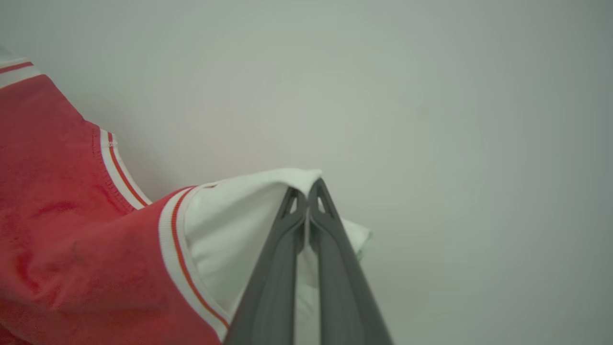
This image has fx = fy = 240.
Question: Estimate the camera's range to point (167, 157). In mm, please.
Answer: 247

Question: Q: distance between point (181, 167) and point (167, 157) in mm?
Answer: 19

Question: Quick check: how far is point (480, 51) from point (279, 109) in mm?
Answer: 184

Question: What's the camera's distance to point (557, 234) in mm?
Answer: 221

Question: Nearer to camera: point (480, 51), or point (181, 167)?
Answer: point (480, 51)

